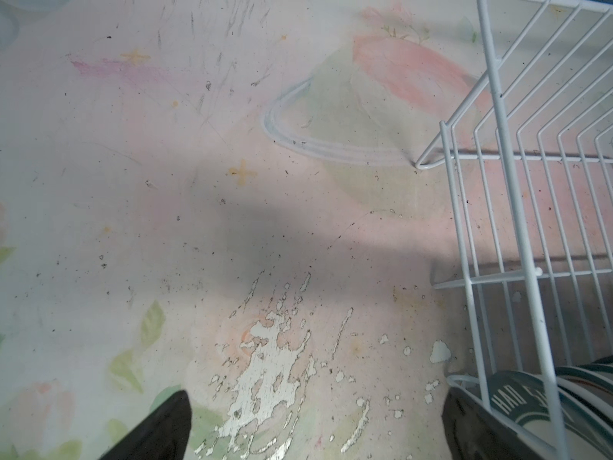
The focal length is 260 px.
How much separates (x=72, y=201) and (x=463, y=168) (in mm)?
354

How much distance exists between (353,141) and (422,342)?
18.7 centimetres

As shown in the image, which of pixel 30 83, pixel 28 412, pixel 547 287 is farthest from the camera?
pixel 547 287

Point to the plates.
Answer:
(594, 398)

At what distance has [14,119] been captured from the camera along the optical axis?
219 millimetres

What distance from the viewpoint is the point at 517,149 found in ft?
0.944

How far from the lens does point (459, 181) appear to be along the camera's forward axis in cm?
26.4

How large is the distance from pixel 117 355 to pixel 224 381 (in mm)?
79

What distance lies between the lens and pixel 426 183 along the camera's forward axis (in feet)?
0.850

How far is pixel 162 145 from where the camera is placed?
0.230m

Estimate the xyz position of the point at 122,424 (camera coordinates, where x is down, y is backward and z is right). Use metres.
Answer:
(0.128, -0.177, -0.131)

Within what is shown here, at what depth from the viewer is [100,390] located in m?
0.180

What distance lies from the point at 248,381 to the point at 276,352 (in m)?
0.029

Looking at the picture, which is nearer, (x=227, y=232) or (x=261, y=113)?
(x=227, y=232)

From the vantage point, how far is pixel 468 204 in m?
0.260

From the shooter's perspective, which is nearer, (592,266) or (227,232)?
(227,232)

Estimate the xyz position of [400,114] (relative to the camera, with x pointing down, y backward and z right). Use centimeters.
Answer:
(-11.1, -27.5, 9.8)

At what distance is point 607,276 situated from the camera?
266mm
